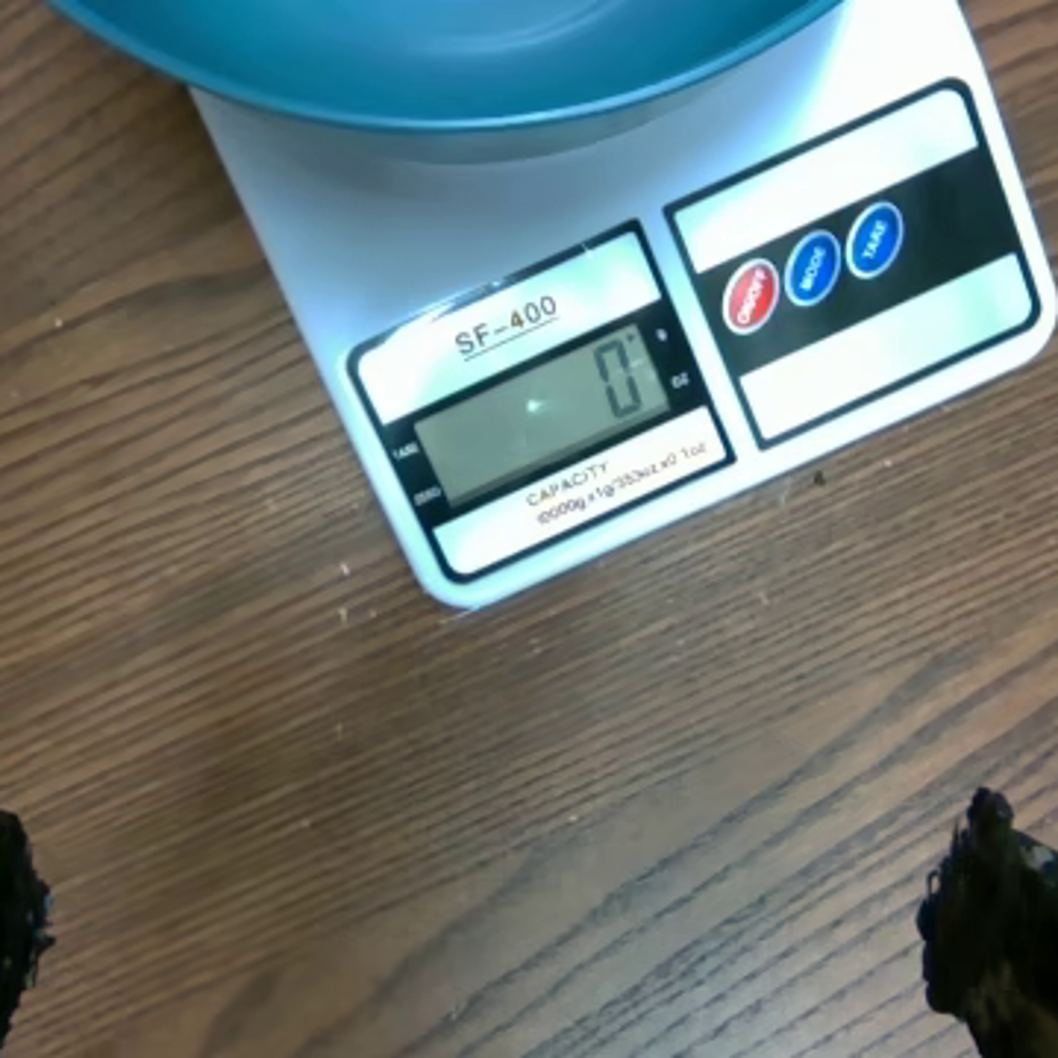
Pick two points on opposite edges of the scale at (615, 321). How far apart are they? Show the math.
Actual size ≈ 15.2 cm
Opposite edges: (316, 361), (981, 62)
Apparent size = √((981 − 316)² + (361 − 62)²) = 729 px
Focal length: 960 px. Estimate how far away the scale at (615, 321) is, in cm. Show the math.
Distance from the camera = focal length × actual size / apparent size = 960 × 15.2 / 729 = 20.0 cm
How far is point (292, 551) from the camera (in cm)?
22.4
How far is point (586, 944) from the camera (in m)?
0.230
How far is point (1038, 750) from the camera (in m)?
0.227
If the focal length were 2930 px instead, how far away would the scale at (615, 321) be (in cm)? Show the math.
Distance from the camera = focal length × actual size / apparent size = 2930 × 15.2 / 729 = 61.1 cm
